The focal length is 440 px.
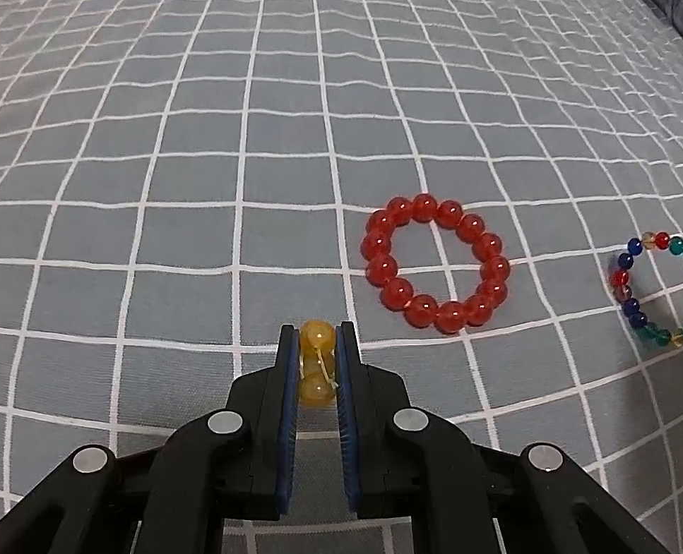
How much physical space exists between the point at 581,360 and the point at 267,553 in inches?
6.27

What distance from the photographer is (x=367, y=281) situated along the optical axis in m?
0.195

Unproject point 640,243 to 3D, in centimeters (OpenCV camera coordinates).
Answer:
(17.7, -1.5, 21.2)

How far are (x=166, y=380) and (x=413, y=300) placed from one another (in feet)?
0.352

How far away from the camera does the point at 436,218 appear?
8.54 inches

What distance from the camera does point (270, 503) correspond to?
0.208ft

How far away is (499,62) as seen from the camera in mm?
329

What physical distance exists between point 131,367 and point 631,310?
24.7 cm

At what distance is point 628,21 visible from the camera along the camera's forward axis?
477mm

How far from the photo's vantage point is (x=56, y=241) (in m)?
0.178

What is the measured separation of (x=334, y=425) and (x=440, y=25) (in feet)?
1.183

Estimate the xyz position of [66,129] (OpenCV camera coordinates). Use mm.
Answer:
(-172, -89, 221)

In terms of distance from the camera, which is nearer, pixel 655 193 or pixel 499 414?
pixel 499 414

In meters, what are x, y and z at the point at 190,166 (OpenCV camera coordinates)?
(-0.080, -0.058, 0.215)

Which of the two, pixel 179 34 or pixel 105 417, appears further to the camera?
pixel 179 34

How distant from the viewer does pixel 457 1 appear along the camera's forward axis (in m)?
0.388

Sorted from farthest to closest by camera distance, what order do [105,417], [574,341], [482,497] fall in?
[574,341], [105,417], [482,497]

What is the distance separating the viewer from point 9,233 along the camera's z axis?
0.174m

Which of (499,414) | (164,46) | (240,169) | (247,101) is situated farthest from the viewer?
(164,46)

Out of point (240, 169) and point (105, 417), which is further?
point (240, 169)

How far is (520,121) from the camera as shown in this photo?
28.0 centimetres

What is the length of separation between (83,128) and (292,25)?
0.620 feet

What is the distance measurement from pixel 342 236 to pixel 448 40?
9.69 inches
